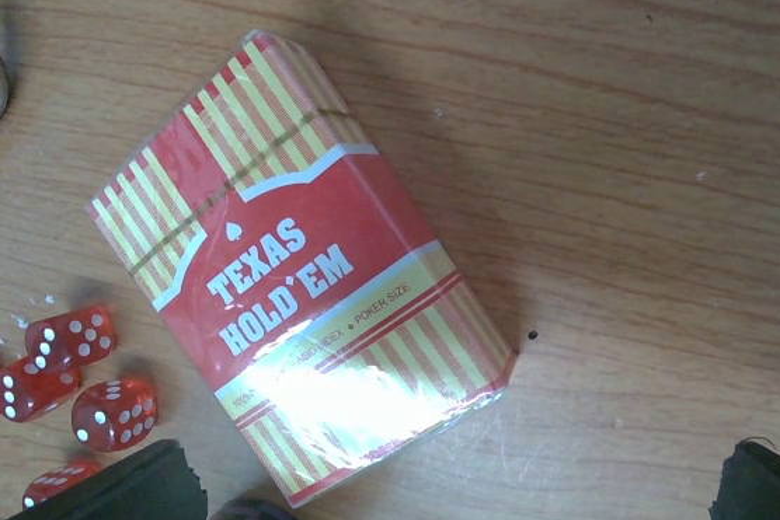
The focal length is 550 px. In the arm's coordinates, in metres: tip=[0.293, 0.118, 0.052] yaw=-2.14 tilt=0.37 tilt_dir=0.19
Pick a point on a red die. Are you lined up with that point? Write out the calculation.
Red die: pixel (32, 394)
Where the gripper would land: (482, 417)
Error right in the picture ≈ -0.134 m
Error up in the picture ≈ -0.013 m (measured parallel to the ground, though from here the point appears above the landing spot)
Picture right, in the arm's axes = (cos(yaw), sin(yaw)) = (cos(-2.14), sin(-2.14)) = (-0.539, -0.842)
Picture up, in the arm's axes = (-sin(yaw), cos(yaw)) = (0.842, -0.539)
Move = error right × picture right + error up × picture up = -0.134 × (-0.539, -0.842) + (-0.013) × (0.842, -0.539) = (0.061, 0.120) m
New position = tip + move = (0.293, 0.118) + (0.061, 0.120) = (0.354, 0.238) m
Distance to move = √(0.061² + 0.120²) = 0.135 m
Lined up (within 0.02 m)? 0.135 ≥ 0.02, so no
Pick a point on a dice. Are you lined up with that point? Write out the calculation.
Dice: pixel (114, 415)
Where the gripper would land: (482, 417)
Error right in the picture ≈ -0.106 m
Error up in the picture ≈ -0.017 m
Picture right, in the arm's axes = (cos(yaw), sin(yaw)) = (cos(-2.14), sin(-2.14)) = (-0.539, -0.842)
Picture up, in the arm's axes = (-sin(yaw), cos(yaw)) = (0.842, -0.539)
Move = error right × picture right + error up × picture up = -0.106 × (-0.539, -0.842) + (-0.017) × (0.842, -0.539) = (0.043, 0.098) m
New position = tip + move = (0.293, 0.118) + (0.043, 0.098) = (0.336, 0.216) m
Distance to move = √(0.043² + 0.098²) = 0.107 m
Lined up (within 0.02 m)? 0.107 ≥ 0.02, so no
